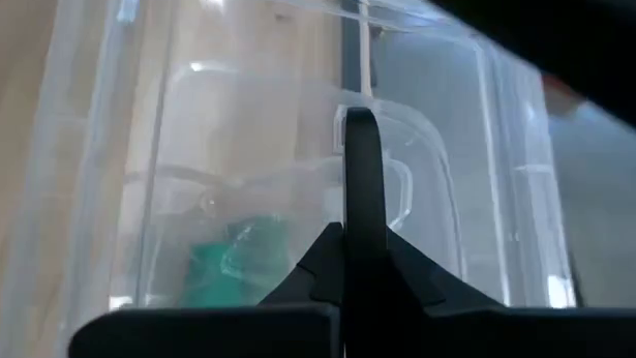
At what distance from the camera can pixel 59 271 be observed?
10.22 inches

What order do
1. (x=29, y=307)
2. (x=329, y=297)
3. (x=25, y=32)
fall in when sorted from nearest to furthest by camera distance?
(x=329, y=297) < (x=29, y=307) < (x=25, y=32)

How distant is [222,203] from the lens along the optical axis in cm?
32.2

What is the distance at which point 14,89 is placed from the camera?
0.30m

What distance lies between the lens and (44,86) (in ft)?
1.03

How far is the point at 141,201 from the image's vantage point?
0.30m

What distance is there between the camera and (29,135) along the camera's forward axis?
0.29 m

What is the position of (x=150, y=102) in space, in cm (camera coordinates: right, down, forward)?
(-16.8, -7.6, 34.0)

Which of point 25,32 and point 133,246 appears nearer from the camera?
point 133,246

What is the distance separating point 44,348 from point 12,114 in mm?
197

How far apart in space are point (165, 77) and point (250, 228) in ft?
0.61

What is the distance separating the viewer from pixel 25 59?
1.041ft

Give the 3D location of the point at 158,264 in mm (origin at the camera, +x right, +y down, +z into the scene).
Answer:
(-133, 71, 283)

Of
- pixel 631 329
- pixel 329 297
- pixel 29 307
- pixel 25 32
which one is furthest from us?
pixel 25 32

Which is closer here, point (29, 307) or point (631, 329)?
point (631, 329)

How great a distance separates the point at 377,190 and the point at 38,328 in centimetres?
28.6

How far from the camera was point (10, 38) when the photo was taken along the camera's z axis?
0.32m

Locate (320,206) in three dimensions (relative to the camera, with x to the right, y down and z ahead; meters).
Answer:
(0.003, 0.029, 0.354)

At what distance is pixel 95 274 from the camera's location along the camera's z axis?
266 millimetres

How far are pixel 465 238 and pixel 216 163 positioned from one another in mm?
289

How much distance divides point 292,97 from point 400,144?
0.469 ft

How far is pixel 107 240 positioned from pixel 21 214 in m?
0.06

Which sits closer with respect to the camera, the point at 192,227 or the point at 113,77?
the point at 192,227
